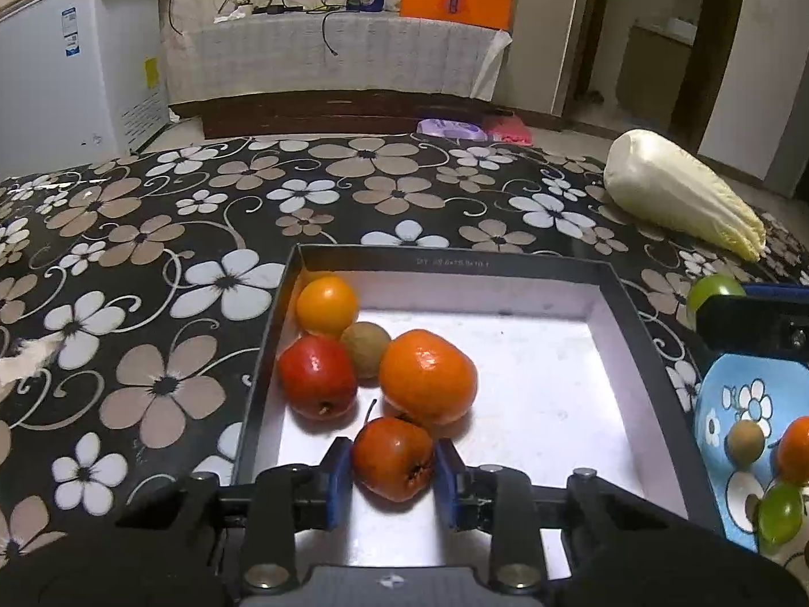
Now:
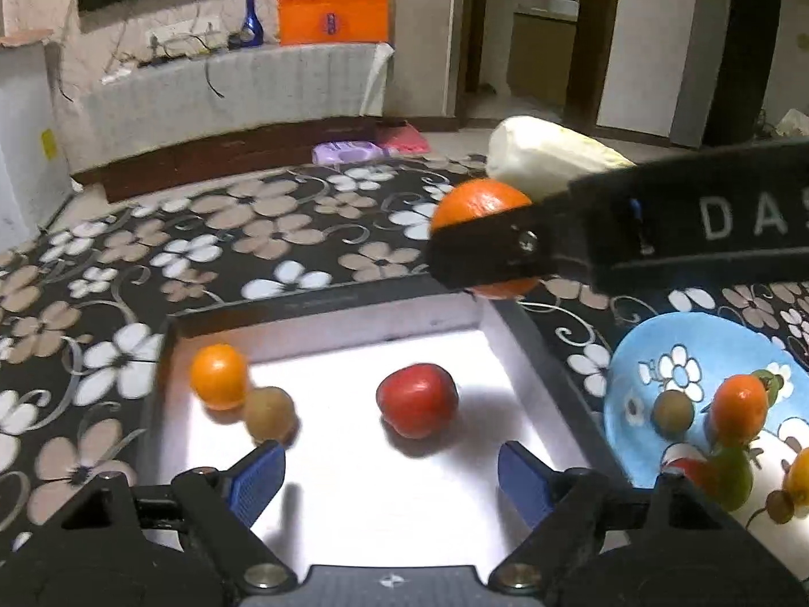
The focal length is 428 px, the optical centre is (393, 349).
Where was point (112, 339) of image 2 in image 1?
[219, 260]
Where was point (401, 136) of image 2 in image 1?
[506, 125]
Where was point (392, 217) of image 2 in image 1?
[511, 200]
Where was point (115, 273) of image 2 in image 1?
[225, 199]
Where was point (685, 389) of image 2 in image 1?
[757, 422]
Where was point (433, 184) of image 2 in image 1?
[550, 177]
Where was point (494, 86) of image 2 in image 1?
[603, 95]
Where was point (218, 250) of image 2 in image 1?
[336, 196]
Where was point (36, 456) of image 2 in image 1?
[118, 360]
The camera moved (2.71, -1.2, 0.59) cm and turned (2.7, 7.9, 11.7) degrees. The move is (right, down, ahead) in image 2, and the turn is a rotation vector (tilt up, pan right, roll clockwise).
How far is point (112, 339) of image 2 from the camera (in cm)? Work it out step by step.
In image 1: (219, 260)
Lens distortion: too large to triangulate
Estimated depth: about 24.0 cm
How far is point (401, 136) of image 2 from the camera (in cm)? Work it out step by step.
In image 1: (506, 125)
Lens distortion: too large to triangulate
Estimated depth: about 176.6 cm
